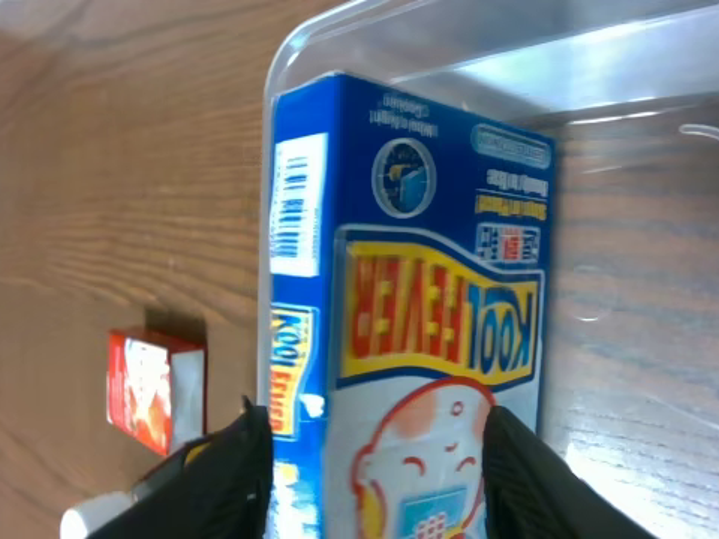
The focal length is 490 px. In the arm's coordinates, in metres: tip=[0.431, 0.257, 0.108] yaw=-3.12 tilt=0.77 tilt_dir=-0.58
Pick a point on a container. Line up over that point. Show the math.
Container: pixel (692, 96)
Going straight down, the gripper lands at: (564, 356)
Gap right in the picture ~ 0.039 m
Gap up in the picture ~ 0.089 m
Picture right, in the arm's axes = (cos(yaw), sin(yaw)) = (cos(-3.12), sin(-3.12)) = (-1.000, -0.022)
Picture up, in the arm's axes = (-sin(yaw), cos(yaw)) = (0.022, -1.000)
Move = gap right * picture right + gap up * picture up = 0.039 * (-1.000, -0.022) + 0.089 * (0.022, -1.000) = (-0.037, -0.090) m
New position = tip + move = (0.431, 0.257) + (-0.037, -0.090) = (0.394, 0.167) m
Length of the move = sqrt((-0.037)**2 + (-0.090)**2) = 0.097 m
Lined up already (within 0.02 m)? 0.097 >= 0.02, so no
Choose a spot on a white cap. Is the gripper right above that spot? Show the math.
White cap: pixel (84, 518)
Going straight down, the gripper lands at: (564, 356)
Gap right in the picture ~ -0.156 m
Gap up in the picture ~ -0.072 m
Picture right, in the arm's axes = (cos(yaw), sin(yaw)) = (cos(-3.12), sin(-3.12)) = (-1.000, -0.022)
Picture up, in the arm's axes = (-sin(yaw), cos(yaw)) = (0.022, -1.000)
Move = gap right * picture right + gap up * picture up = -0.156 * (-1.000, -0.022) + (-0.072) * (0.022, -1.000) = (0.154, 0.075) m
New position = tip + move = (0.431, 0.257) + (0.154, 0.075) = (0.585, 0.332) m
Length of the move = sqrt(0.154**2 + 0.075**2) = 0.171 m
Lined up (within 0.02 m)? 0.171 >= 0.02, so no
